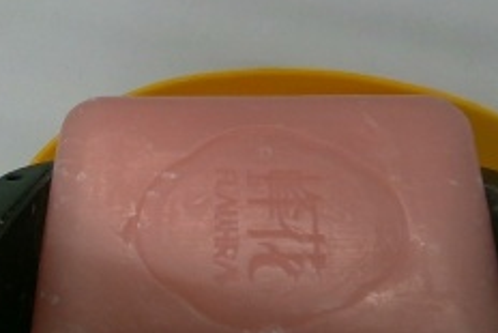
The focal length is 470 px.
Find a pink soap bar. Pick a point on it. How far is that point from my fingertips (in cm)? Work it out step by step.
Where the fingertips would meet: pixel (250, 196), depth ≈ 11.2 cm
Pink soap bar: pixel (269, 267), depth ≈ 7.2 cm
Ahead = object depth − fingertip depth = 7.2 − 11.2 = -4.0 cm
Right of the fingertips ≈ 0.0 cm
Down from the fingertips ≈ 0.9 cm
Total distance = √(ahead² + right² + down²) = √((-4.0)² + 0.0² + 0.9²) = 4.1 cm
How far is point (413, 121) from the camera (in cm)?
8.2
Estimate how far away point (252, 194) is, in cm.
7.6
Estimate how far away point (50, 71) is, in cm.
18.1
